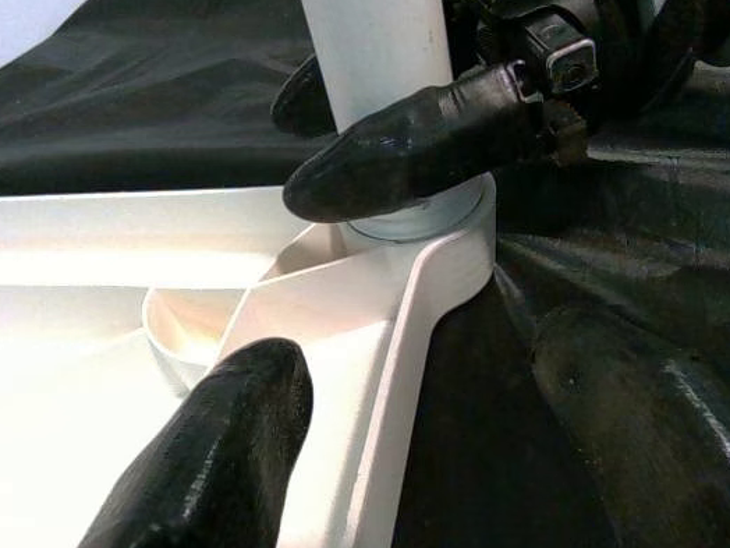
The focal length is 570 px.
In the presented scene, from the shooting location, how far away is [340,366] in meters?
0.179

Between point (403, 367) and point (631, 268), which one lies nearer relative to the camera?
point (403, 367)

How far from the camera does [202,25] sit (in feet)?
1.369

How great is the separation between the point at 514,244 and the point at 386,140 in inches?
3.42

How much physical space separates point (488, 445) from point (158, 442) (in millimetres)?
116

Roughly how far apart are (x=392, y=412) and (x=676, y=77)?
119 mm

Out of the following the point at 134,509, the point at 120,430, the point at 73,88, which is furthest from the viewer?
the point at 73,88

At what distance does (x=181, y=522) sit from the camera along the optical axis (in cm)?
5.7

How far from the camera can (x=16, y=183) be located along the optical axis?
0.338 m

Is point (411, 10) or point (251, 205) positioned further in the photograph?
point (251, 205)

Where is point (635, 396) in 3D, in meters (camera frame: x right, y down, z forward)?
(0.035, 0.016, 0.071)

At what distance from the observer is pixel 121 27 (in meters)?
0.477

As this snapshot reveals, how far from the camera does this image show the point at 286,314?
7.50 inches

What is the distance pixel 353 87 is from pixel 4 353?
7.25 inches

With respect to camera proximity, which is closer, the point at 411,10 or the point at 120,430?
the point at 411,10

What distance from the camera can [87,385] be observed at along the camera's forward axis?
8.27 inches

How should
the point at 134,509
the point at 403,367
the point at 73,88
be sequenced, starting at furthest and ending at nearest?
the point at 73,88 > the point at 403,367 > the point at 134,509

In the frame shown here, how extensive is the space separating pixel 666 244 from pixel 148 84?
34.0 cm

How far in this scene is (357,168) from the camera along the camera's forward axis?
0.514 ft

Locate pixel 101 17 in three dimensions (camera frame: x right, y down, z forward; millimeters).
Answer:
(-232, -226, 498)

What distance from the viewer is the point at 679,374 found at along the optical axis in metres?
0.068

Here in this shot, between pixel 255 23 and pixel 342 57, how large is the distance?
26.1 cm

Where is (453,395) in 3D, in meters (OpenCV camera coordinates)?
(0.028, 0.039, 0.178)
